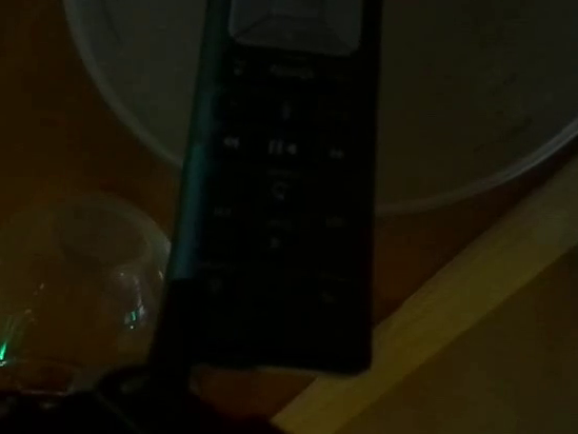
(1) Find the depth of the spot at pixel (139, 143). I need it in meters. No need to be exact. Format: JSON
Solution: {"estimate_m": 0.35}
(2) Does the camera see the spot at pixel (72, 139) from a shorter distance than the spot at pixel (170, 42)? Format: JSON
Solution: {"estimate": false}
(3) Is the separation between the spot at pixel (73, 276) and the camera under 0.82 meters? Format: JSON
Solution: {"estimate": true}
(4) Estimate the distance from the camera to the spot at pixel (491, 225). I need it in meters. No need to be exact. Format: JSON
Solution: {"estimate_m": 0.37}
